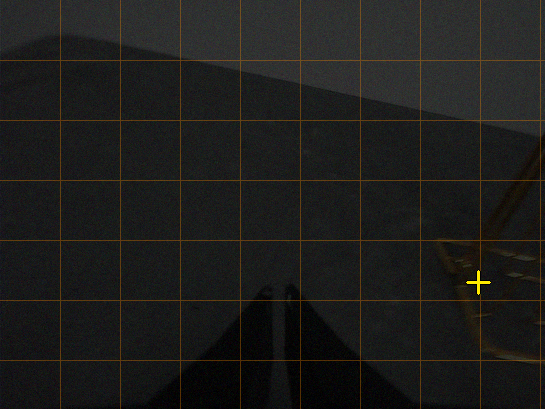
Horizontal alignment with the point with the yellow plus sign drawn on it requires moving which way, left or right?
Right.

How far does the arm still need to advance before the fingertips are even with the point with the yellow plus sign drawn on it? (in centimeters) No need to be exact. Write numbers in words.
Nineteen centimetres.

